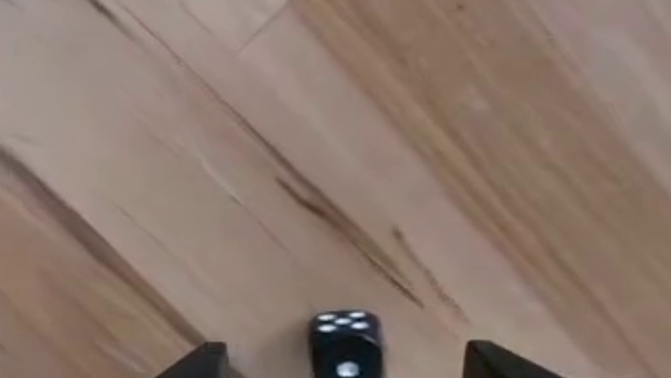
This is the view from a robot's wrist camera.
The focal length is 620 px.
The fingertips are 0.016 m off the floor.
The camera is 0.117 m above the floor.
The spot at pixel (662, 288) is 0.000 m above the floor.
